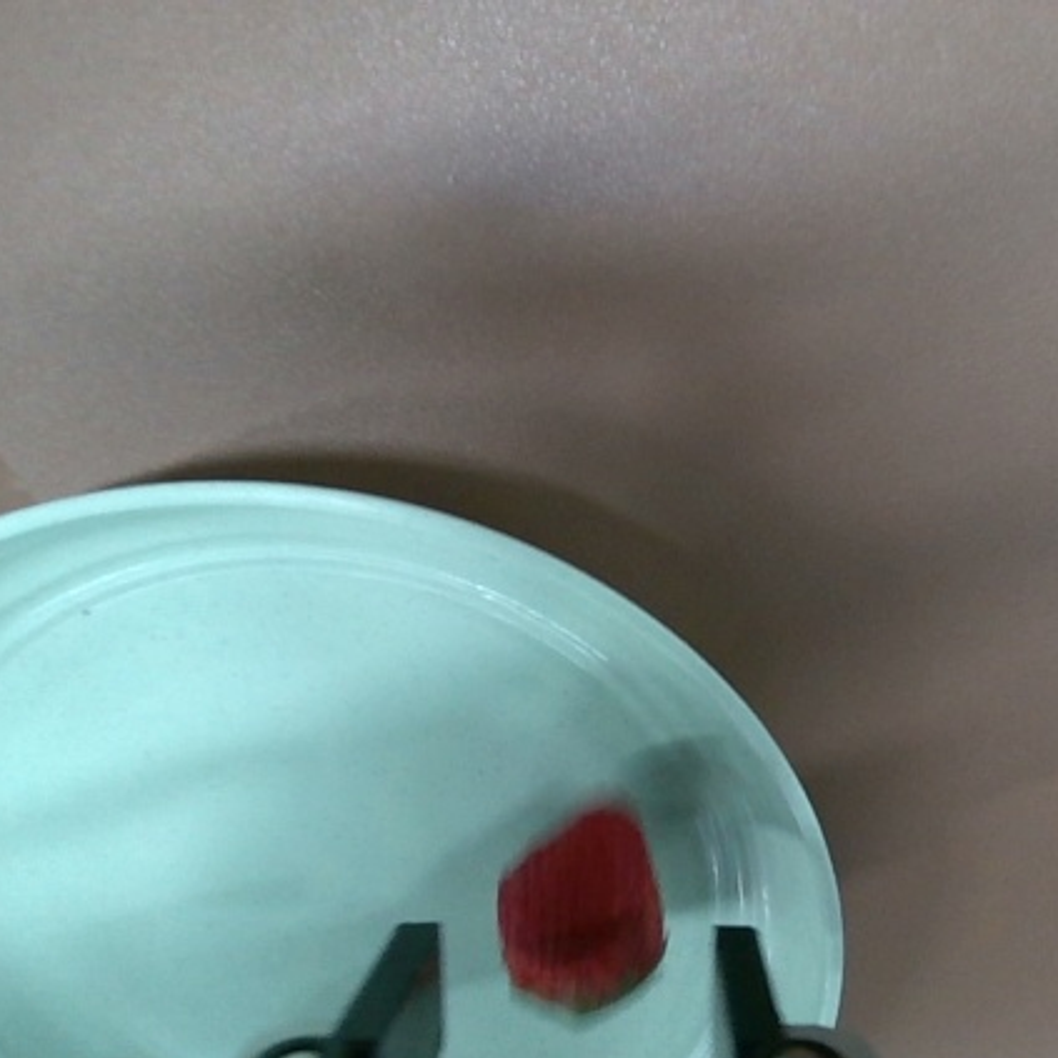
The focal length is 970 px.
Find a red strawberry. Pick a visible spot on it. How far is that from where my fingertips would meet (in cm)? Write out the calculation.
Where the fingertips would meet: pixel (574, 977), depth: about 16.4 cm
Red strawberry: pixel (579, 904), depth: about 17.0 cm
Ahead = object depth - fingertip depth = 17.0 - 16.4 = 0.6 cm
Right of the fingertips: about 0.0 cm
Down from the fingertips: about -1.1 cm
Straight-line distance = sqrt(ahead^2 + right^2 + down^2) = sqrt(0.6^2 + 0.0^2 + (-1.1)^2) = 1.3 cm
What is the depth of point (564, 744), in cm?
18.0
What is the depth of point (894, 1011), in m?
0.22
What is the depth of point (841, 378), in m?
0.16
